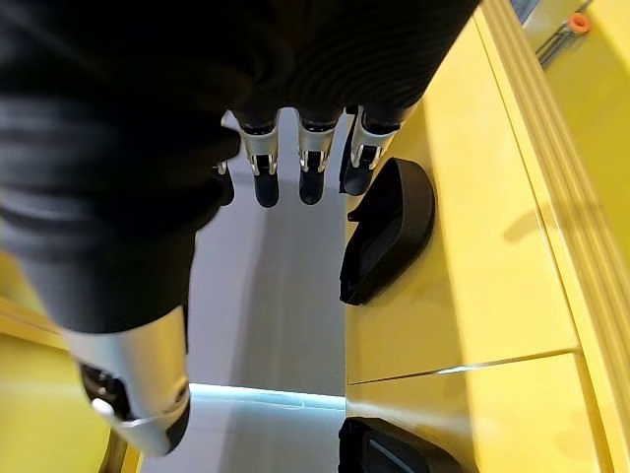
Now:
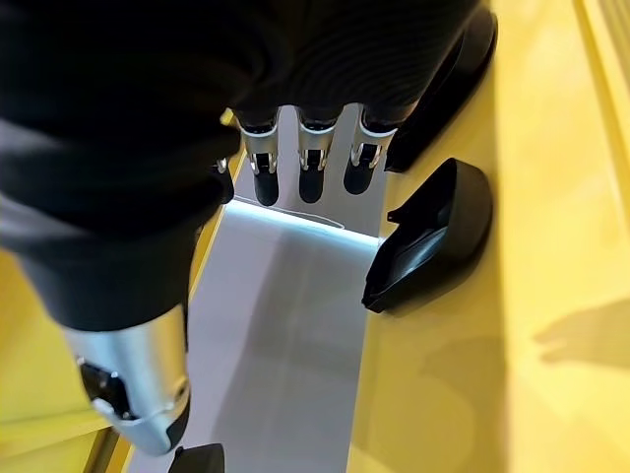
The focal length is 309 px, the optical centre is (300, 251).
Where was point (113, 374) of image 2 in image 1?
on the gripper
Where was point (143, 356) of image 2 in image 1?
on the gripper
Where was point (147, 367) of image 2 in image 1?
on the gripper
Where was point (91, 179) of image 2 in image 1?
on the gripper
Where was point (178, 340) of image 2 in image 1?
on the gripper
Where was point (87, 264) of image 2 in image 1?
on the gripper
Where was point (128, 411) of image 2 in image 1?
on the gripper
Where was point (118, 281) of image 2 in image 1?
on the gripper
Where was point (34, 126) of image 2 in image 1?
on the gripper
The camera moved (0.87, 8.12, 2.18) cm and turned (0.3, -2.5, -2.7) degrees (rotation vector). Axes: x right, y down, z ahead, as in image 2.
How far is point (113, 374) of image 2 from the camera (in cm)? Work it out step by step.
Same point in image 1: it moves with the camera, so can't triangulate
Depth ≈ 7.1 cm
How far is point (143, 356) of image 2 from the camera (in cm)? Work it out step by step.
Same point in image 1: it moves with the camera, so can't triangulate
Depth ≈ 7.0 cm
